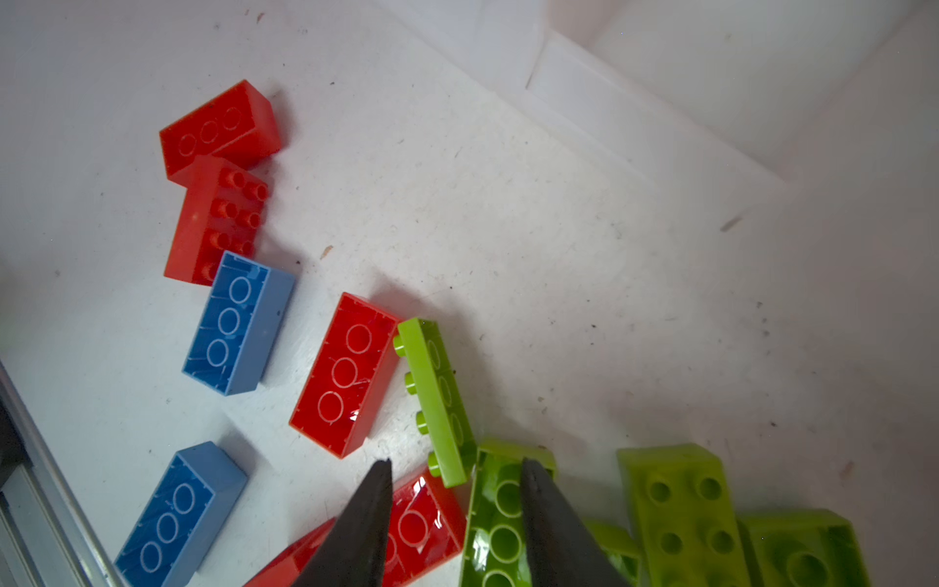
1. in the photo, which way should the gripper shift sideways to get in line with the lime green brick @ (800,547)?
Right
2. In what sideways direction, relative to this photo, does the blue brick @ (203,482) have to be moved to line up with the gripper?
Right
3. Is my hand over to the left of the lime green lego @ (673,478)? Answer yes or no.
Yes
4. In the direction the gripper is pointing, would moving 0.03 meters leave the fingertips short of the lime green lego @ (673,478)? Answer yes or no.
No
